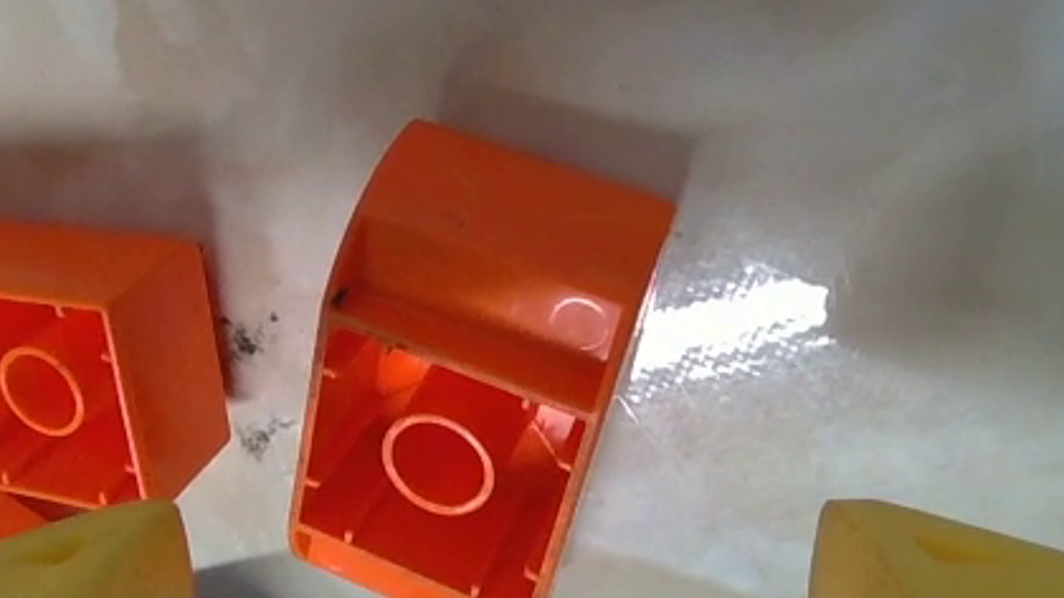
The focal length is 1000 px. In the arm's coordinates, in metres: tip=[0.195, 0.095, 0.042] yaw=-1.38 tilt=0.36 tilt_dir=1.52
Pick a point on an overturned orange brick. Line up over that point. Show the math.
Overturned orange brick: at (482, 378)
Spot straight below the gripper: (548, 456)
Error right in the picture ≈ -0.006 m
Error up in the picture ≈ 0.010 m
Picture right, in the arm's axes = (cos(yaw), sin(yaw)) = (cos(-1.38), sin(-1.38)) = (0.190, -0.982)
Picture up, in the arm's axes = (-sin(yaw), cos(yaw)) = (0.982, 0.190)
Move = error right · picture right + error up · picture up = -0.006 · (0.190, -0.982) + 0.010 · (0.982, 0.190) = (0.009, 0.008) m
New position = tip + move = (0.195, 0.095) + (0.009, 0.008) = (0.204, 0.103) m
Length of the move = √(0.009² + 0.008²) = 0.012 m
Lined up before the move (within 0.02 m)? 0.012 < 0.02, so yes
